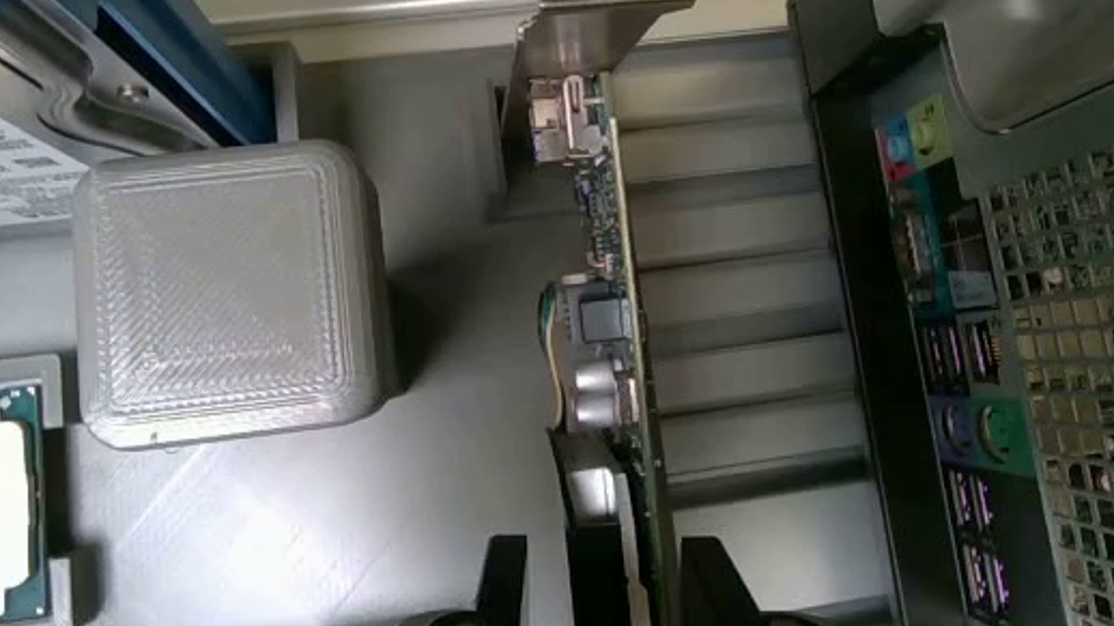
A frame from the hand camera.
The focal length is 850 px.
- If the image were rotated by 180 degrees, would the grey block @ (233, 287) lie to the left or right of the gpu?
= right
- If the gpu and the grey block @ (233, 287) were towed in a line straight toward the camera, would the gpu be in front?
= no
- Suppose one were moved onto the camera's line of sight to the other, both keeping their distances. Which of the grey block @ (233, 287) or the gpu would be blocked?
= the gpu
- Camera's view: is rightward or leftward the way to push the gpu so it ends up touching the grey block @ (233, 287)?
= leftward
